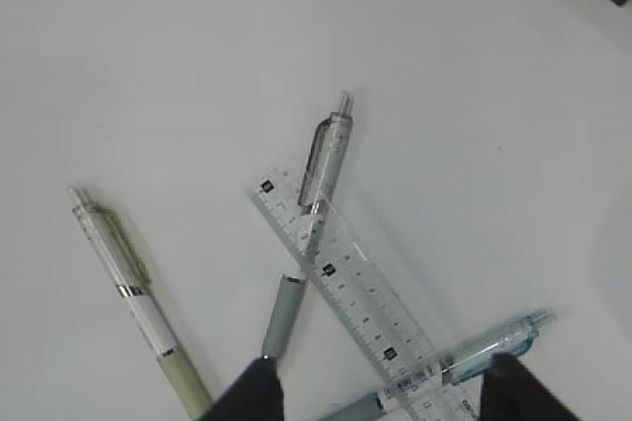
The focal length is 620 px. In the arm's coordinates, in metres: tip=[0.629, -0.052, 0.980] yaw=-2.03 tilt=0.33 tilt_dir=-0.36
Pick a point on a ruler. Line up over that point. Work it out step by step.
Ruler: at (356, 297)
Going straight down, the gripper lands at: (383, 257)
Error right in the picture: about -0.014 m
Error up in the picture: about -0.019 m
Picture right, in the arm's axes = (cos(yaw), sin(yaw)) = (cos(-2.03), sin(-2.03)) = (-0.443, -0.896)
Picture up, in the arm's axes = (-sin(yaw), cos(yaw)) = (0.896, -0.443)
Move = error right * picture right + error up * picture up = -0.014 * (-0.443, -0.896) + (-0.019) * (0.896, -0.443) = (-0.011, 0.021) m
Goal = tip + move = (0.629, -0.052) + (-0.011, 0.021) = (0.618, -0.031) m
Distance to move = sqrt((-0.011)^2 + 0.021^2) = 0.024 m
Already lined up (within 0.02 m)? 0.024 >= 0.02, so no
